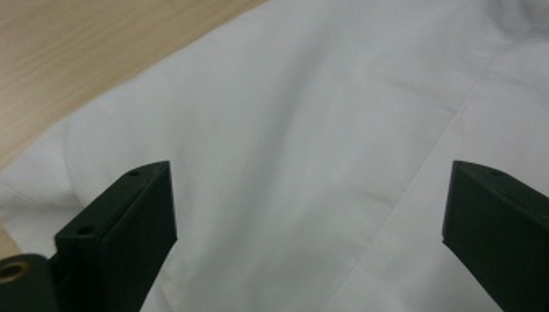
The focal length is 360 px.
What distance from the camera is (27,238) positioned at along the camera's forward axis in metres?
0.153

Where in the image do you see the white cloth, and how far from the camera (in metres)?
(318, 137), 0.175 metres

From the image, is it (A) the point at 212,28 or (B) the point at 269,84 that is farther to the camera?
(A) the point at 212,28

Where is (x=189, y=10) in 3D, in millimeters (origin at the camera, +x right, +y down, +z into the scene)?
(-57, -98, 240)

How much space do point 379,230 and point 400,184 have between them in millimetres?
26

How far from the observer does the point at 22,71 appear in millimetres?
209

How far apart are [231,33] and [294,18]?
0.116 feet

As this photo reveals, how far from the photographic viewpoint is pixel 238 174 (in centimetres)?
15.8

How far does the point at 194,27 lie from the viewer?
0.756 feet

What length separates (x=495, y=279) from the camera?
78 mm

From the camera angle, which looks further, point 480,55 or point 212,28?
point 212,28

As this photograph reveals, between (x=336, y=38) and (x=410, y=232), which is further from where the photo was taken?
(x=336, y=38)

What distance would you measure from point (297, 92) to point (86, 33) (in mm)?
149

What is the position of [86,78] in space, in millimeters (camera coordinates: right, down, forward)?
(-108, -45, 205)

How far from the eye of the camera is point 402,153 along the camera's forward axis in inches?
6.81

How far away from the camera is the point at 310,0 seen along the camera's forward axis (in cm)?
20.0

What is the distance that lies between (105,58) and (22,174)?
9.1cm

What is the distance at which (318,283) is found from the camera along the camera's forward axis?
14.1 centimetres
